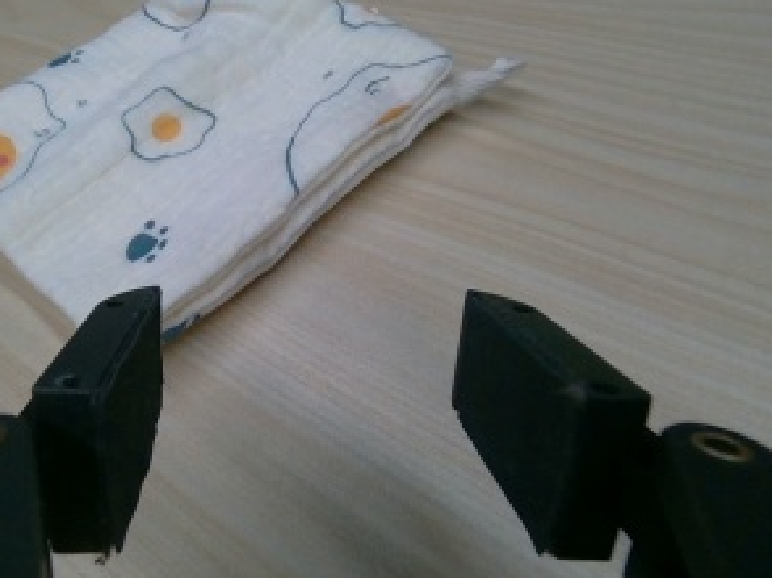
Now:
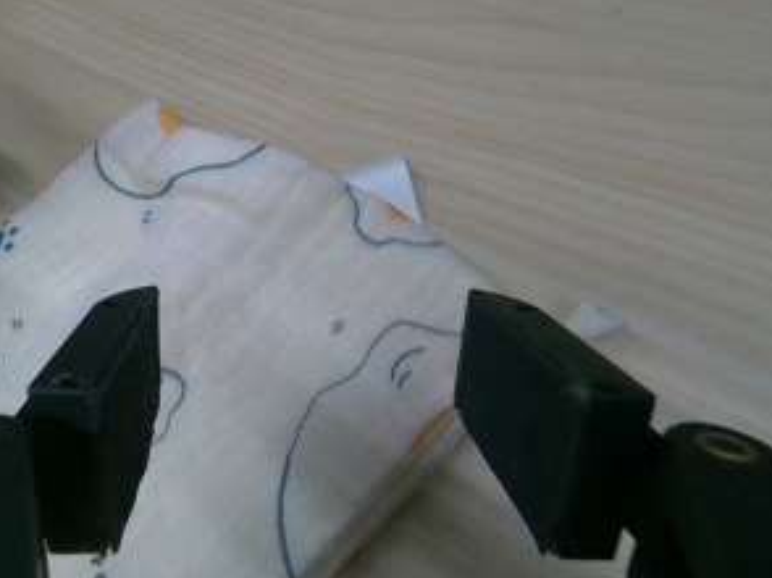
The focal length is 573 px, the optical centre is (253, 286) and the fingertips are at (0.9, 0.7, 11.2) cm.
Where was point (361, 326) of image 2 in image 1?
[344, 70]
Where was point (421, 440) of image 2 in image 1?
[389, 119]
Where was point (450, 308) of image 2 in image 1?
[406, 53]
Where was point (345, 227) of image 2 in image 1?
[333, 21]
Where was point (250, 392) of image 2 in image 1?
[263, 117]
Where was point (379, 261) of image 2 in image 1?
[357, 36]
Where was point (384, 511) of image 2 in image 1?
[366, 162]
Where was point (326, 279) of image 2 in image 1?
[320, 51]
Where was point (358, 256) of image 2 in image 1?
[342, 36]
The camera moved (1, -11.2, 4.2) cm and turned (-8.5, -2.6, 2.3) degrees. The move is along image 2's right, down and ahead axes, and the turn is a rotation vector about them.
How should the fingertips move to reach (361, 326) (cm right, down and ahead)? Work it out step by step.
Same point in image 1: (344, 70)
Lens distortion: small
Without the rotation = (344, 70) rotated by (8.5, 2.6, -2.3) degrees = (367, -40)
Shift in y = -40 − 326 = -366 px
Pixels from centre = -40 − 286 = -326 px
Depth = (focal length × move down − pixels from centre × move ahead) ÷ shift = (573 × (-11.2) − (-326) × 4.2) ÷ (-366) = (-6417.6 − (-1369.2)) ÷ (-366) = -5048.4 ÷ (-366) = 13.8 cm
Right of the camera = (x − centre x) × depth ÷ focal length = (361 − 253) × 13.8 ÷ 573 = 2.6 cm
Down from the camera = (y − centre y) × depth ÷ focal length = (326 − 286) × 13.8 ÷ 573 = 1.0 cm
From the fingertips = (right, down, depth) − fingertips = (2.6, 1.0, 13.8) − (0.9, 0.7, 11.2) = (1.7, 0.3, 2.6) cm
Between the fingers? no
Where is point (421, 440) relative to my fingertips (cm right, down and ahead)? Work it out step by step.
Same point in image 1: (389, 119)
Lens distortion: small
Without the rotation = (389, 119) rotated by (8.5, 2.6, -2.3) degrees = (417, 13)
Shift in y = 13 − 440 = -427 px
Pixels from centre = 13 − 286 = -273 px
Depth = (focal length × move down − pixels from centre × move ahead) ÷ shift = (573 × (-11.2) − (-273) × 4.2) ÷ (-427) = (-6417.6 − (-1146.6)) ÷ (-427) = -5271 ÷ (-427) = 12.3 cm
Right of the camera = (x − centre x) × depth ÷ focal length = (421 − 253) × 12.3 ÷ 573 = 3.6 cm
Down from the camera = (y − centre y) × depth ÷ focal length = (440 − 286) × 12.3 ÷ 573 = 3.3 cm
From the fingertips = (right, down, depth) − fingertips = (3.6, 3.3, 12.3) − (0.9, 0.7, 11.2) = (2.7, 2.6, 1.1) cm
Between the fingers? no
